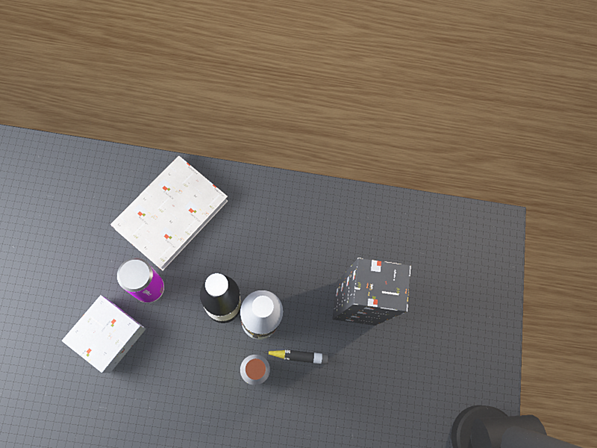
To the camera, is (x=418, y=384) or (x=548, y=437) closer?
(x=548, y=437)

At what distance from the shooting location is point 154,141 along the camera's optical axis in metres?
2.042

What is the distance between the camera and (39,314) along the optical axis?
0.976 m

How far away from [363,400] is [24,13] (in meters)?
1.930

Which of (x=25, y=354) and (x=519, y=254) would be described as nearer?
(x=25, y=354)

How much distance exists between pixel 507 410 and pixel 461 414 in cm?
8.9

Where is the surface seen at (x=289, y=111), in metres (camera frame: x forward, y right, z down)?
(2.115, -0.034, -0.412)

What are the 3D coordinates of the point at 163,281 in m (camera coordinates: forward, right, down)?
(1.002, -0.235, 0.099)

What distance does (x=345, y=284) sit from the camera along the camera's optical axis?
0.912 m

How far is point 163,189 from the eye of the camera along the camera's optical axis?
1022 mm

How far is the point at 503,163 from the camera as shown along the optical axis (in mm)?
2132

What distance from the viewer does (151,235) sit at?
3.277 feet

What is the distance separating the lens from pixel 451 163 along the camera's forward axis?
2115mm

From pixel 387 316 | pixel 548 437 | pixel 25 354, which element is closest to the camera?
pixel 548 437

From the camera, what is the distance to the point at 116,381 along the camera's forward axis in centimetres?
95.8

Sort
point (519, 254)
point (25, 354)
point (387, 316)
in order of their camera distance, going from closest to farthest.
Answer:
point (387, 316)
point (25, 354)
point (519, 254)

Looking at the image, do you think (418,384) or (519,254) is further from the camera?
(519,254)

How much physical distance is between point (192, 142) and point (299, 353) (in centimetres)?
124.8

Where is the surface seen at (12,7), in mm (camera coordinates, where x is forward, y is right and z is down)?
(2133, -1058, -801)

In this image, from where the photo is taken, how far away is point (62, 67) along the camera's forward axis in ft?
6.845

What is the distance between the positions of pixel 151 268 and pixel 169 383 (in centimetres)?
21.5

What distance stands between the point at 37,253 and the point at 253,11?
4.967 feet

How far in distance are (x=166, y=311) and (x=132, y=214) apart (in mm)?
179
